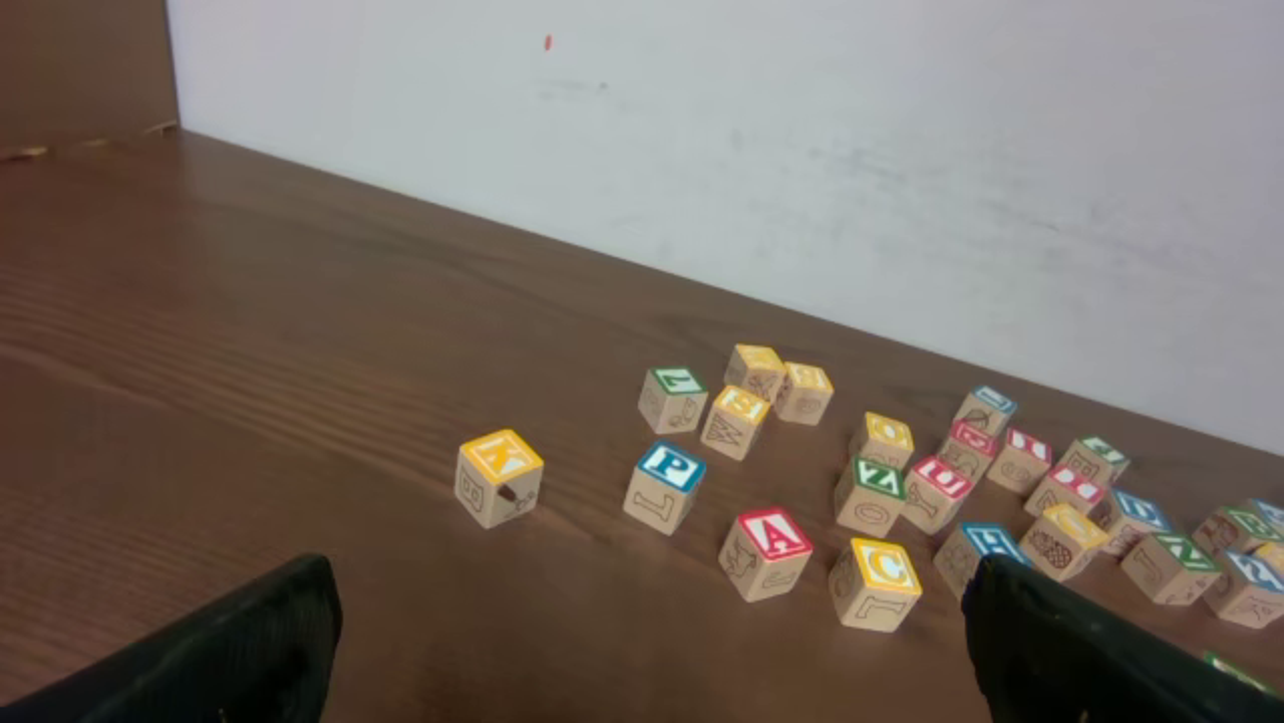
is the yellow-topped block @ 879,579 thinner than 0.1 m across Answer: yep
Estimate depth: the yellow-topped block @ 879,579. Answer: about 0.304 m
